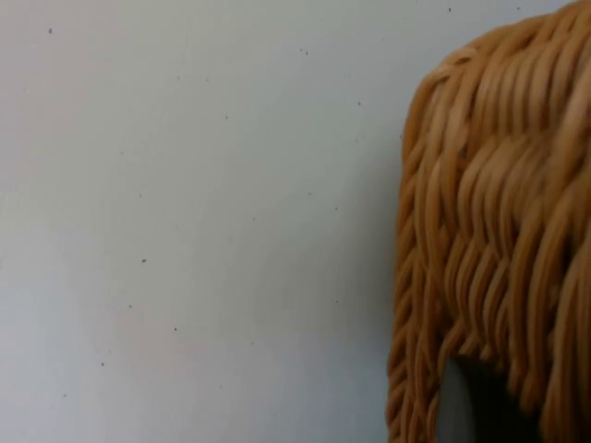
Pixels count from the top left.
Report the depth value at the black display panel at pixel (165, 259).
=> This image doesn't seem to have a black display panel in it.
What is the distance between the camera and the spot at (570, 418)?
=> 9.2 cm, roughly.
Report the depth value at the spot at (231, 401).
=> 20.7 cm, roughly.
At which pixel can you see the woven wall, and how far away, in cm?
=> (499, 241), 11.5 cm
